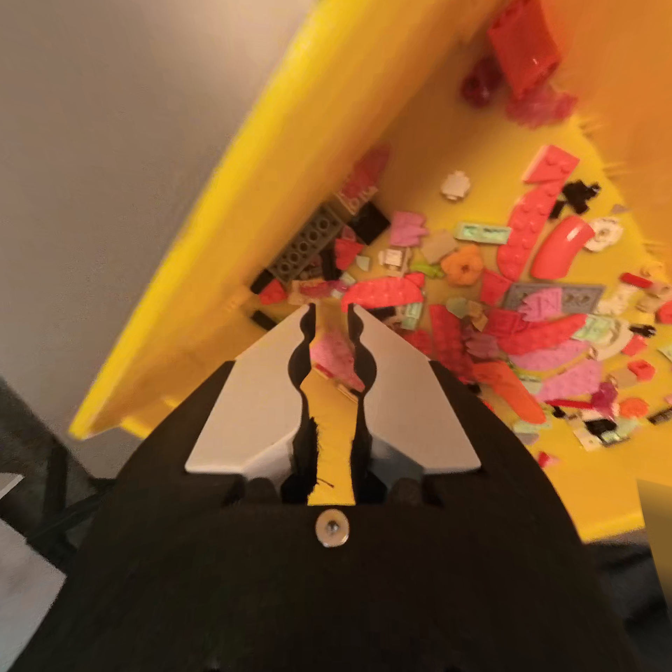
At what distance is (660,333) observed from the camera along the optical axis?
0.164 meters

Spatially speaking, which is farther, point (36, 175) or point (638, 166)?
point (36, 175)

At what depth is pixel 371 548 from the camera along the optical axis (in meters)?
0.048

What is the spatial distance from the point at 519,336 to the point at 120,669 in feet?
0.614

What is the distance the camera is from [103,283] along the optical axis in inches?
7.13

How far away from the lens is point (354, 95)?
65 millimetres

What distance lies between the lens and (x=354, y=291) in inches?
6.33

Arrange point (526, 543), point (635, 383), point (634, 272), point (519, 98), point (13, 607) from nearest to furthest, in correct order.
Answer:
1. point (526, 543)
2. point (519, 98)
3. point (634, 272)
4. point (635, 383)
5. point (13, 607)

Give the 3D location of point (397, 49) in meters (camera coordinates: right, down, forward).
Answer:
(0.014, -0.066, 0.064)

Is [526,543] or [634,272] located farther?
[634,272]

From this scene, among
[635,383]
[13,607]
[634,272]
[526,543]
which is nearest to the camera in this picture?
[526,543]

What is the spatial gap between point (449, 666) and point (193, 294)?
0.090 metres

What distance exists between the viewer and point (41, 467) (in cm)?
159.6

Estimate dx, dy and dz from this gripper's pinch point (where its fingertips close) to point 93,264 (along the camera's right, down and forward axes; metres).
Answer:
(-0.151, -0.029, 0.022)

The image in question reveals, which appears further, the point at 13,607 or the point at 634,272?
the point at 13,607

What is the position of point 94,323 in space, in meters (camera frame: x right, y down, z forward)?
(-0.169, -0.009, 0.198)

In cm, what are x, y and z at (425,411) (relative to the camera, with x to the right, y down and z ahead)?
(2.5, 2.1, 7.8)

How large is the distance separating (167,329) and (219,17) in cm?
13.0

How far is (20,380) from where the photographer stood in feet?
0.763

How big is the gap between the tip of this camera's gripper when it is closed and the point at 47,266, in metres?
0.186

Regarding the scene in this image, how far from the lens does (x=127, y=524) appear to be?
2.12 inches

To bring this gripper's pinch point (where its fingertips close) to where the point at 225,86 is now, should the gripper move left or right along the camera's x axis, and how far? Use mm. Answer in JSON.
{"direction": "left", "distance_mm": 49}

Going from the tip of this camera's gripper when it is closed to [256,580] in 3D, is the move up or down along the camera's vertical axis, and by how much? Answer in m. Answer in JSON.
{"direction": "down", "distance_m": 0.053}

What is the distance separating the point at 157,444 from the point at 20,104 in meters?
0.185

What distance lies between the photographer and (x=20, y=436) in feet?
4.815

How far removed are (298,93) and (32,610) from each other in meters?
3.376

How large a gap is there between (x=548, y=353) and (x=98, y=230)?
27.7cm
